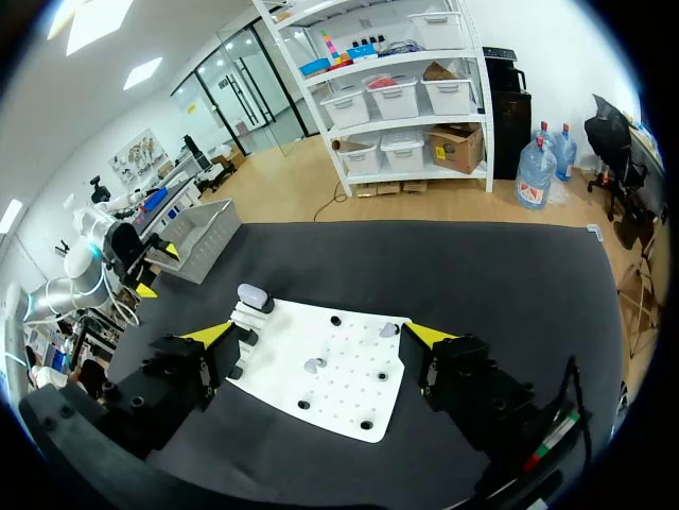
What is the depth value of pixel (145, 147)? 289.2 cm.
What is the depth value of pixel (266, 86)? 282.3 cm.
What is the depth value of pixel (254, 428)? 22.1 cm.
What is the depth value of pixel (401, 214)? 148.0 cm.
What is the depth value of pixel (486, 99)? 82.9 cm.
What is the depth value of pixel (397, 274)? 31.4 cm.
